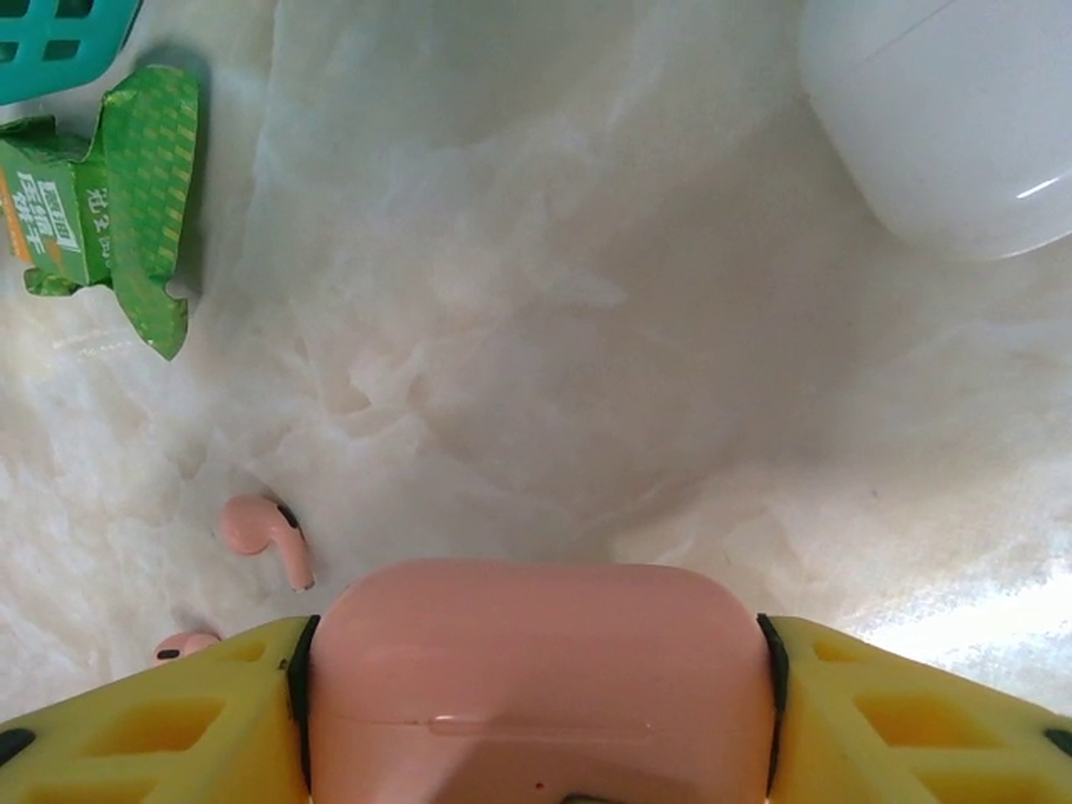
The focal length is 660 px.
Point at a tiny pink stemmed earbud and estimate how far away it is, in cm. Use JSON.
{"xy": [255, 520], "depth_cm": 17.9}
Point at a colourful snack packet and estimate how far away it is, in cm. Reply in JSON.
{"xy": [94, 208], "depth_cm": 14.9}
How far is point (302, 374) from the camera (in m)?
0.165
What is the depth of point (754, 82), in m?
0.099
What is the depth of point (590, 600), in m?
0.076
